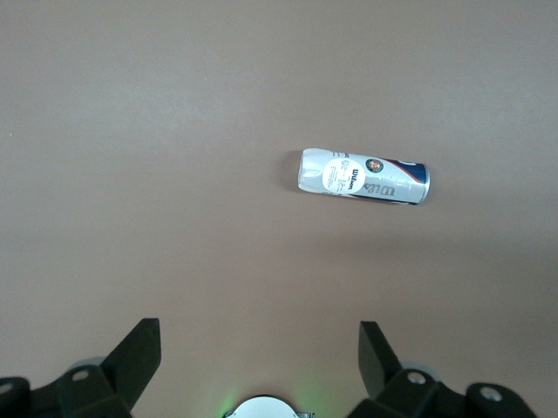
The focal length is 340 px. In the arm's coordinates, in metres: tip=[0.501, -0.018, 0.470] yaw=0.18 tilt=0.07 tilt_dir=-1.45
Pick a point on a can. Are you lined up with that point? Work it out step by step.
Can: at (334, 173)
Where the gripper would land: (277, 205)
Offset right in the image ≈ 0.095 m
Offset up in the image ≈ 0.061 m
Image right, in the arm's axes = (cos(yaw), sin(yaw)) = (cos(0.18), sin(0.18)) = (0.984, 0.179)
Image up, in the arm's axes = (-sin(yaw), cos(yaw)) = (-0.179, 0.984)
Move = offset right * image right + offset up * image up = 0.095 * (0.984, 0.179) + 0.061 * (-0.179, 0.984) = (0.083, 0.077) m
Goal = tip + move = (0.501, -0.018) + (0.083, 0.077) = (0.584, 0.059) m
Distance to move = sqrt(0.083^2 + 0.077^2) = 0.113 m
Lined up (within 0.02 m)? 0.113 >= 0.02, so no
